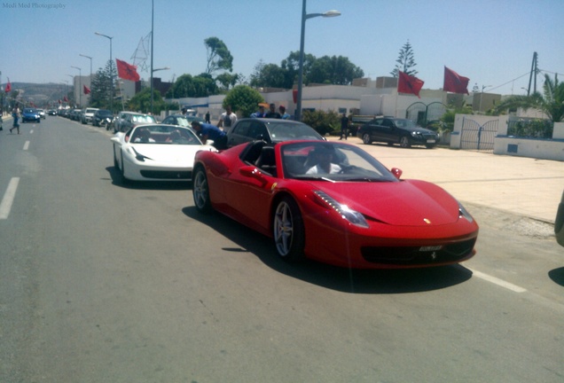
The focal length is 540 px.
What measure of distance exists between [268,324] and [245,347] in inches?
17.2

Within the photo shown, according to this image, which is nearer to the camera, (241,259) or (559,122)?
(241,259)

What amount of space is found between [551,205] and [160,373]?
8.85 m

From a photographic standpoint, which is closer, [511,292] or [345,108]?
[511,292]

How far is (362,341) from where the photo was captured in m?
3.77

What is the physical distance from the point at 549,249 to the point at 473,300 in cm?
285

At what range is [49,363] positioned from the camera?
132 inches

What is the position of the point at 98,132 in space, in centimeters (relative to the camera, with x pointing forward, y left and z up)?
(3566, 1206, 388)

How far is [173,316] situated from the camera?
413 cm

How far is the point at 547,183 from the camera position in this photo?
42.7 feet

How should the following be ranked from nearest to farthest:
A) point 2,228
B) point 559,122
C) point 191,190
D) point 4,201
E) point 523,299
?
point 523,299 < point 2,228 < point 4,201 < point 191,190 < point 559,122

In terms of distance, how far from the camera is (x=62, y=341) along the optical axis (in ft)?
11.9

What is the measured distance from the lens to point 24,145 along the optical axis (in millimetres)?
20469

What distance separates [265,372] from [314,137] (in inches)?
334

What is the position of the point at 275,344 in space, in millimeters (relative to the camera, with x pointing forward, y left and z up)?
(3678, 45, -1039)

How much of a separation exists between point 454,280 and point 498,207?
15.5ft

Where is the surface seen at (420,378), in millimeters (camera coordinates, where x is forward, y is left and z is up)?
(3283, -842, -1132)

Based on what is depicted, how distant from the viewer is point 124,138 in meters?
11.5

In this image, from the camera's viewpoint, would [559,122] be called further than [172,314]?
Yes

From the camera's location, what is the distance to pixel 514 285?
5289mm

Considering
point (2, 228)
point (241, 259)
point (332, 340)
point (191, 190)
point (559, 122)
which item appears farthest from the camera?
point (559, 122)

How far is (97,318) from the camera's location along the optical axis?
4043 millimetres

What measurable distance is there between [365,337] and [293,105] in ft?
159
